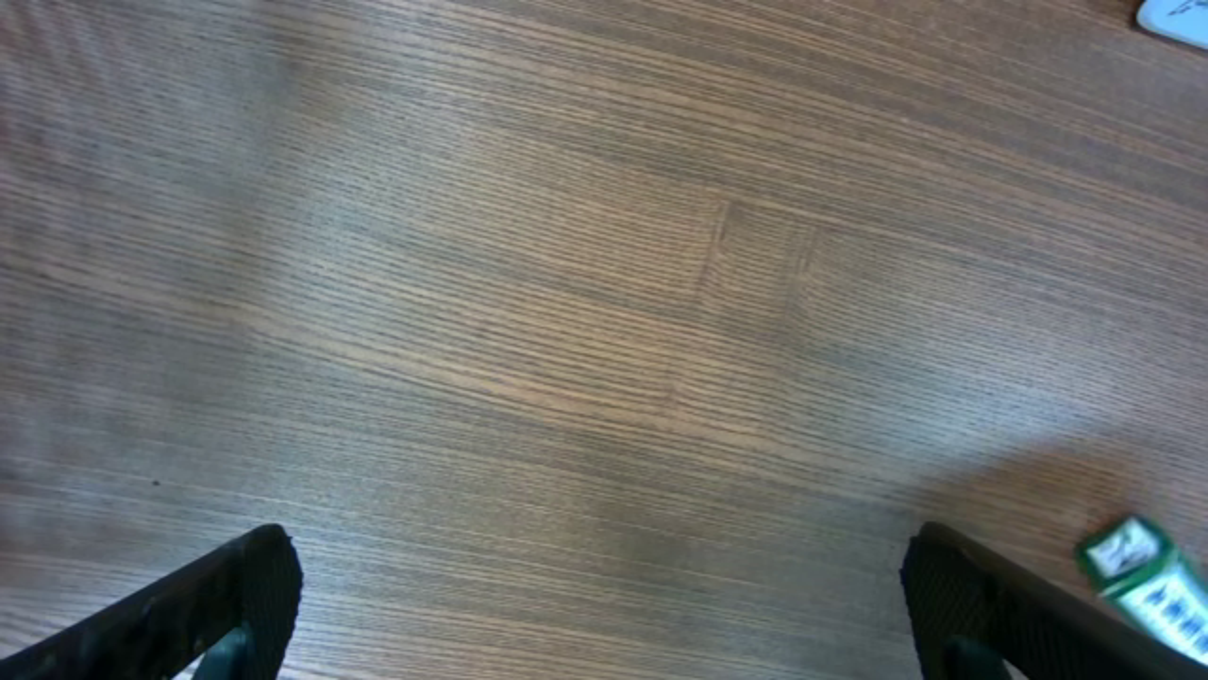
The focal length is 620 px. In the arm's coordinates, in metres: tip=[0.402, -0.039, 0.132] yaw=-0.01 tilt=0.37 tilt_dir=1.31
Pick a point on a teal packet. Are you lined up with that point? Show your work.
Teal packet: pixel (1139, 569)
Going straight down, the gripper lands at: (567, 392)
Error right in the picture ≈ 0.248 m
Error up in the picture ≈ -0.080 m
Picture right, in the arm's axes = (cos(yaw), sin(yaw)) = (cos(-0.01), sin(-0.01)) = (1.000, -0.010)
Picture up, in the arm's axes = (-sin(yaw), cos(yaw)) = (0.010, 1.000)
Move = error right × picture right + error up × picture up = 0.248 × (1.000, -0.010) + (-0.080) × (0.010, 1.000) = (0.247, -0.082) m
New position = tip + move = (0.402, -0.039) + (0.247, -0.082) = (0.649, -0.121) m
Distance to move = √(0.247² + (-0.082)²) = 0.260 m
Lined up (within 0.02 m)? 0.260 ≥ 0.02, so no
